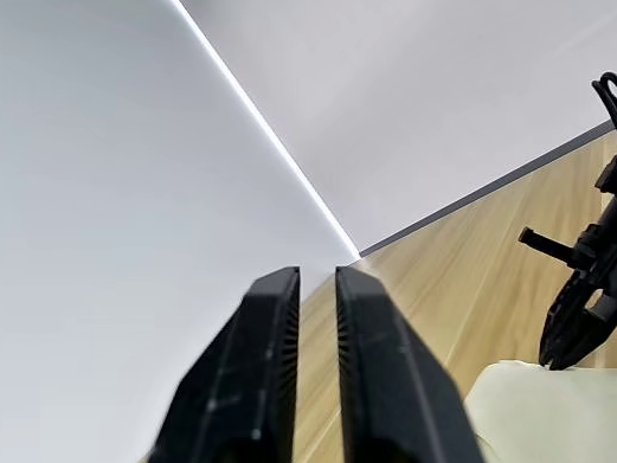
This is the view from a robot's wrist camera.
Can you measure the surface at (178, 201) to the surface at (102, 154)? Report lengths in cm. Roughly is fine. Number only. 17
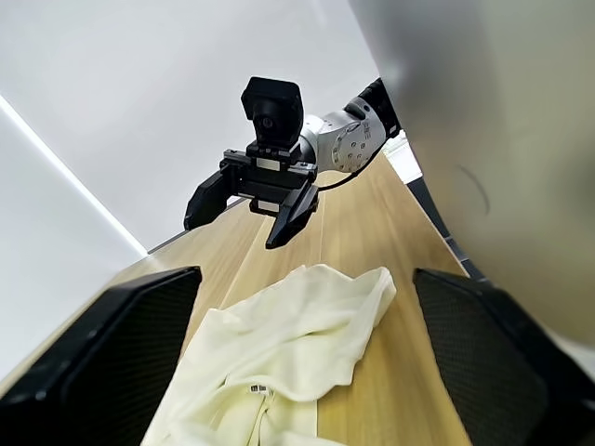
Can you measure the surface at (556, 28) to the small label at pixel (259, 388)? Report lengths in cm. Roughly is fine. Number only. 25
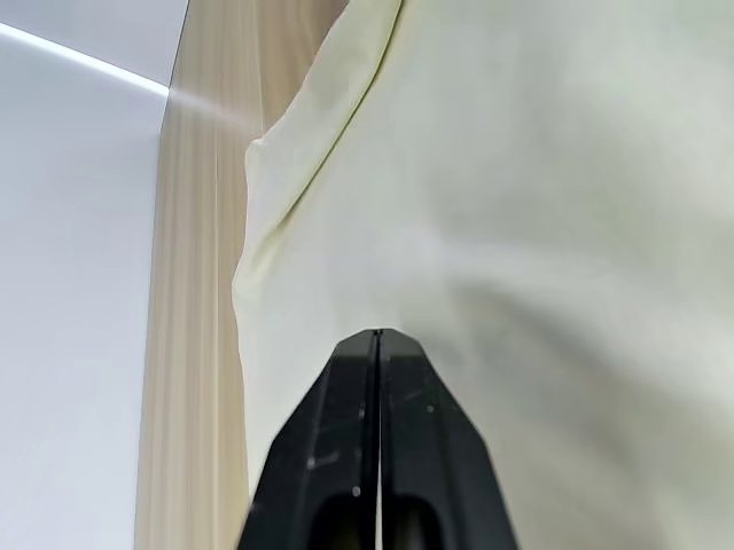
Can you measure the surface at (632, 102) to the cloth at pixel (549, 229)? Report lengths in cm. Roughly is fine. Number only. 3
